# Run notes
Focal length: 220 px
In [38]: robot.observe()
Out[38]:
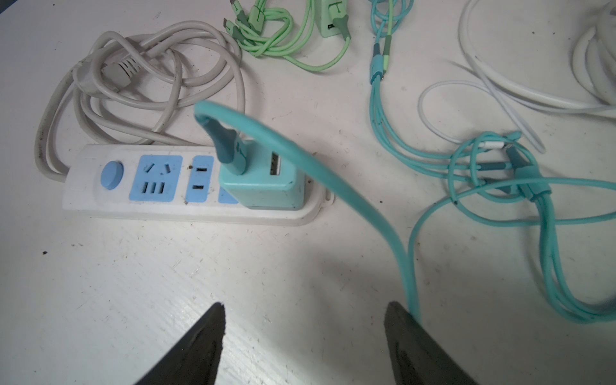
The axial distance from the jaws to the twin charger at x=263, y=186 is 3 centimetres.
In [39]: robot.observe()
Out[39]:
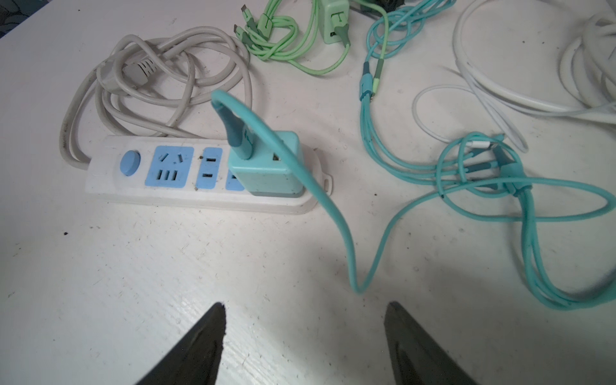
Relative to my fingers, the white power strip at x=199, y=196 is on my left.
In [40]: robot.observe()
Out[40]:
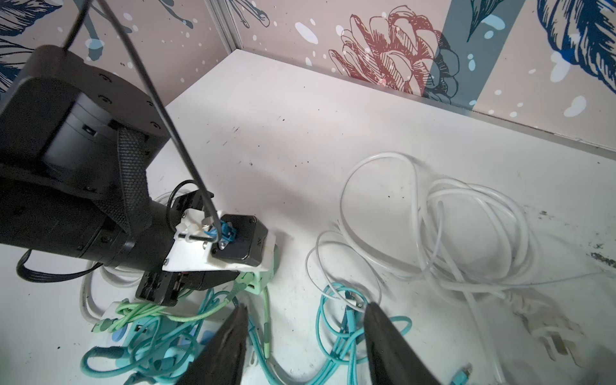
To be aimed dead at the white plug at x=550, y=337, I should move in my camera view down.
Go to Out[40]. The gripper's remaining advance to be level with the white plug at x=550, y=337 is 5 centimetres.
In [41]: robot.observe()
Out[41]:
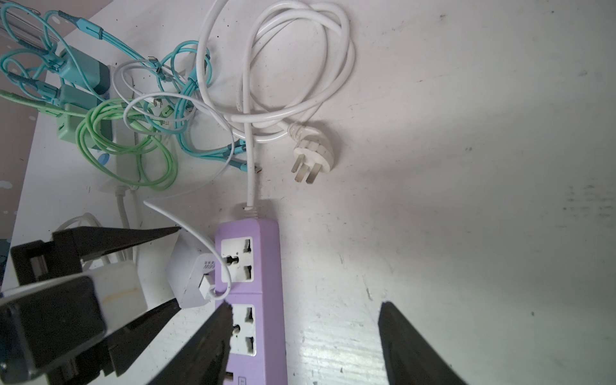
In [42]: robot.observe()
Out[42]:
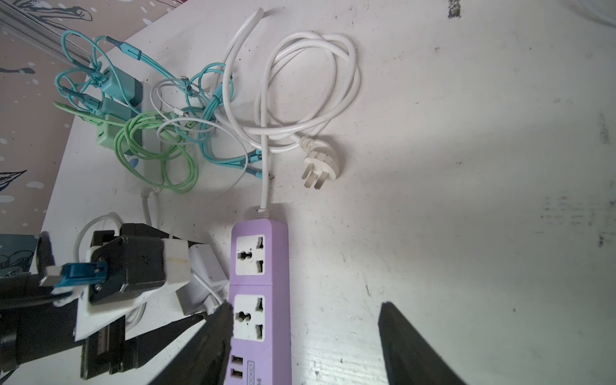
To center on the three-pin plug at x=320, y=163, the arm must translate right.
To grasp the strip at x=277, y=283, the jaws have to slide left.
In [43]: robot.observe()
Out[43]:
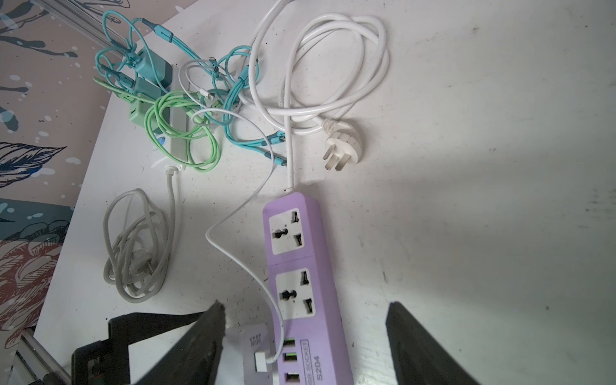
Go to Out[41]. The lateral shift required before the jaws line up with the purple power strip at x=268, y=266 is 3 centimetres left.
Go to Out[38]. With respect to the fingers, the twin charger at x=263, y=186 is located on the left.
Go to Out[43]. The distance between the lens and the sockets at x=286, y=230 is 20 centimetres.
